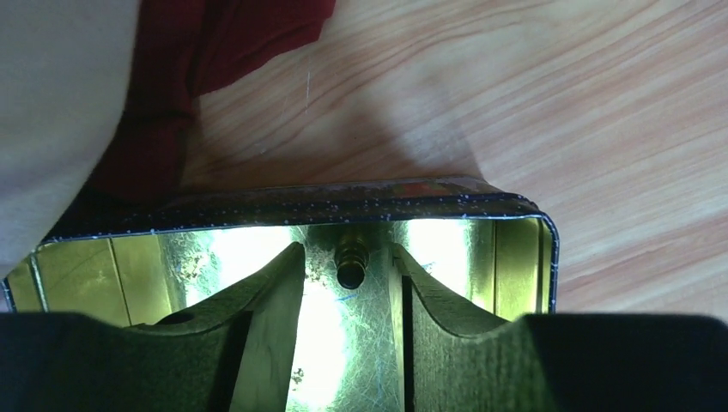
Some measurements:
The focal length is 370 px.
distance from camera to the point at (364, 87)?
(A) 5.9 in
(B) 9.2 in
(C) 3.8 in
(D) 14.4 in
(A)
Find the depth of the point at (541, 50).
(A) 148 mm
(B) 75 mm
(A)
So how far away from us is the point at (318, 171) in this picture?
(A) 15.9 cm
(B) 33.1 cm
(A)
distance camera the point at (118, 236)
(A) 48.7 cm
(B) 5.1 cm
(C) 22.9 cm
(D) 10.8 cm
(D)
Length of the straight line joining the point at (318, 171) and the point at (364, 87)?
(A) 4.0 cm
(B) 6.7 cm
(A)
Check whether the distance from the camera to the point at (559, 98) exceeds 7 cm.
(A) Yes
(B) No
(A)
